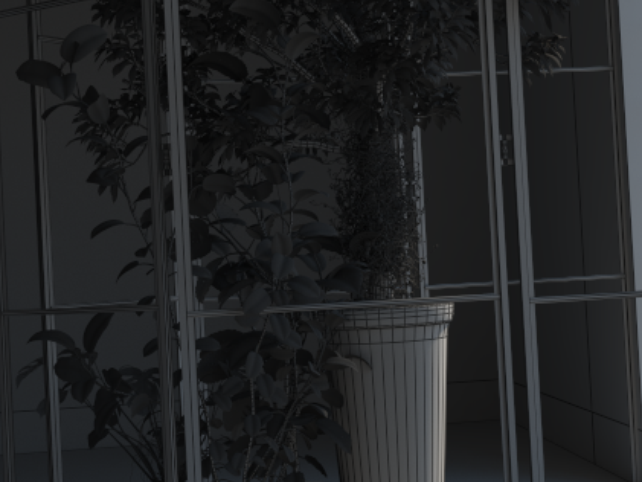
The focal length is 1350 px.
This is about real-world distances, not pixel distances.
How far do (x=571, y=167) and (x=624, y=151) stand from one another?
3.66 feet

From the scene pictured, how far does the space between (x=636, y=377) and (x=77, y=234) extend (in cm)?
484

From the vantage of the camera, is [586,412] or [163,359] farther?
[586,412]

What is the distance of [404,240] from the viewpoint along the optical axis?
5591mm

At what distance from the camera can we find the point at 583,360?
819cm

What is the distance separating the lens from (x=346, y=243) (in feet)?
18.2

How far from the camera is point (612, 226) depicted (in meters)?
7.43

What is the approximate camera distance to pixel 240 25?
5099mm

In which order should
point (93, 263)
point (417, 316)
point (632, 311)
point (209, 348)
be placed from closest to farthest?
point (209, 348)
point (417, 316)
point (632, 311)
point (93, 263)

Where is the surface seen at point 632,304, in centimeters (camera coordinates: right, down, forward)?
(166, 34, 714)

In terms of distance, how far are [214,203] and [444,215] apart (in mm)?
5182

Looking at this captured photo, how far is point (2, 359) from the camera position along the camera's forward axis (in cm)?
505

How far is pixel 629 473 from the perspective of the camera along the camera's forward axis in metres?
7.35

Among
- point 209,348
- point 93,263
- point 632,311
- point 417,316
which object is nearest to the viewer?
point 209,348

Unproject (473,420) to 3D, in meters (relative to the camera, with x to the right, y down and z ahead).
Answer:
(1.20, 1.40, 10.54)

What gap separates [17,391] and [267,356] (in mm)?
5166

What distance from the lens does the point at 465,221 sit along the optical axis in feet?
34.7

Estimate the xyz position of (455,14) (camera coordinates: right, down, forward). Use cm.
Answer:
(46, -78, 463)

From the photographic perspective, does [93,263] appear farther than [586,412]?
Yes

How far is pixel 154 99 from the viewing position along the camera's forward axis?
4602mm

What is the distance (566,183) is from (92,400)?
4103 mm

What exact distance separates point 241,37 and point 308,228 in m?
1.56

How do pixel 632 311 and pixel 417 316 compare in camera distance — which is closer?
pixel 417 316
